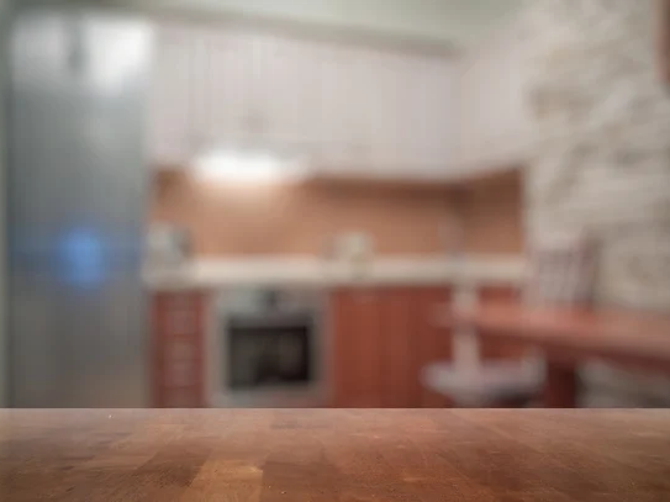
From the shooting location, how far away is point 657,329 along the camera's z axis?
1.14 m

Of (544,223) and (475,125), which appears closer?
(544,223)

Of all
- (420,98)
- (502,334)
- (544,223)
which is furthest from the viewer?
(420,98)

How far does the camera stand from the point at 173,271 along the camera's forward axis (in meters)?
2.89

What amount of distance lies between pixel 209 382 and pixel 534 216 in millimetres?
1821

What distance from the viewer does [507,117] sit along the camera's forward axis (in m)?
2.97

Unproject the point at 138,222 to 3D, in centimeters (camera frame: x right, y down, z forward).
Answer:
(-89, -13, 229)

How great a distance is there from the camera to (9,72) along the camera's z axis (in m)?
2.15

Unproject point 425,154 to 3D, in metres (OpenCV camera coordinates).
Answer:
(0.63, -0.67, 3.50)

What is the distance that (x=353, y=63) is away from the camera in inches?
130

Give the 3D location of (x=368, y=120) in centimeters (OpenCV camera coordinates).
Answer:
(22, -87, 336)

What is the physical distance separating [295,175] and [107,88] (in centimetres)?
137

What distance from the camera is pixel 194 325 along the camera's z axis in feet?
8.78

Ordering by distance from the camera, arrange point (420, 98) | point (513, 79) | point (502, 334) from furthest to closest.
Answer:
point (420, 98) → point (513, 79) → point (502, 334)

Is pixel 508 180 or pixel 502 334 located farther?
pixel 508 180

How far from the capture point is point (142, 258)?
2.32 meters

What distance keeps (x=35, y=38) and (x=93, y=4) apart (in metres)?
0.81

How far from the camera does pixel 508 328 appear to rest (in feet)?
4.44

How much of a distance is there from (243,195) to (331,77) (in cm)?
96

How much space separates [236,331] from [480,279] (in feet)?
5.30

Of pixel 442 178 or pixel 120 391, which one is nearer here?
pixel 120 391

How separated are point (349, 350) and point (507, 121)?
1640 millimetres

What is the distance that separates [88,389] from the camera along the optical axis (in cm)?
222
